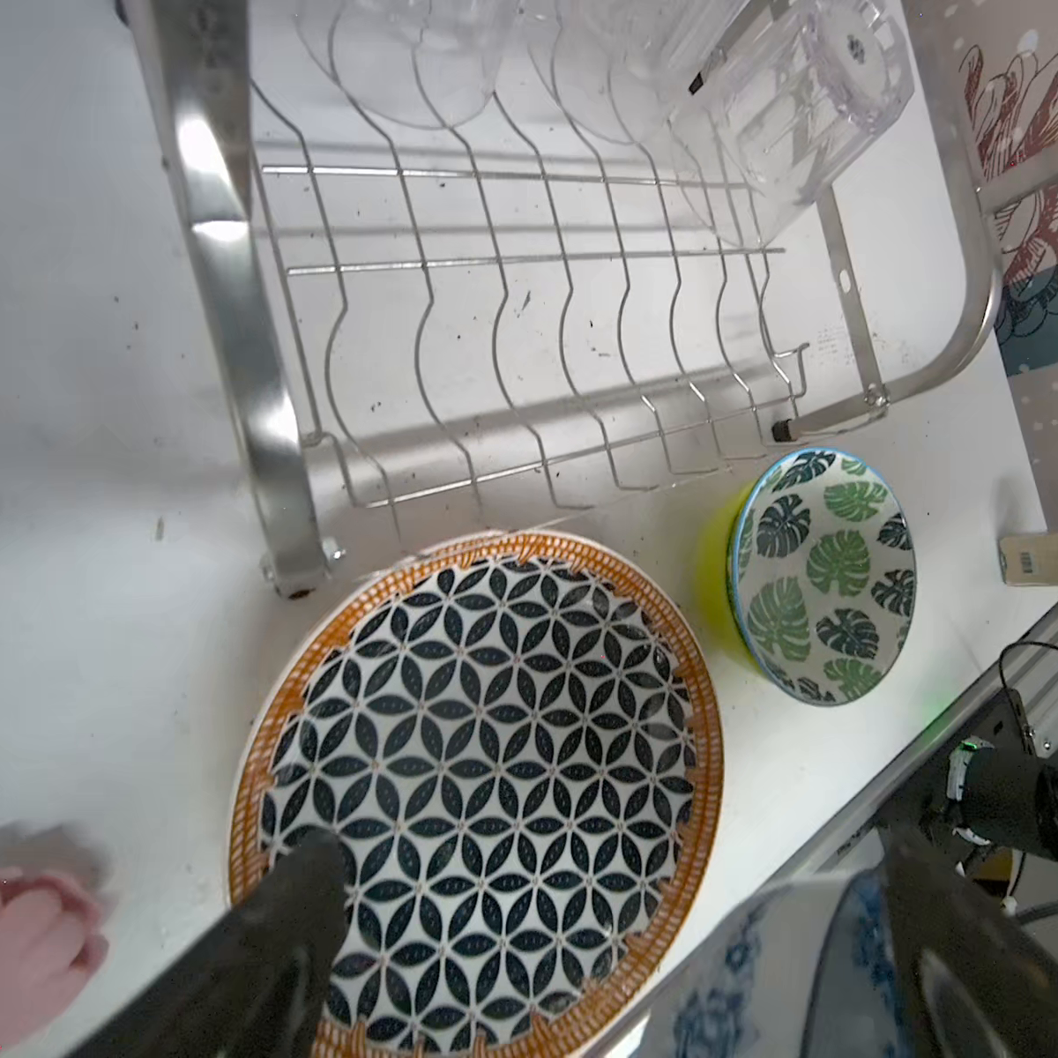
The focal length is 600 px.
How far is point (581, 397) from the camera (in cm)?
33.0
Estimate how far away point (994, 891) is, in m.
0.46
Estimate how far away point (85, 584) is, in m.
0.22
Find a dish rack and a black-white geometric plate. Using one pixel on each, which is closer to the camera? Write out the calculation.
Dish rack: at (497, 346), depth ≈ 30.8 cm
Black-white geometric plate: at (485, 725), depth ≈ 26.5 cm
Depths: 26.5 < 30.8
Closer: black-white geometric plate
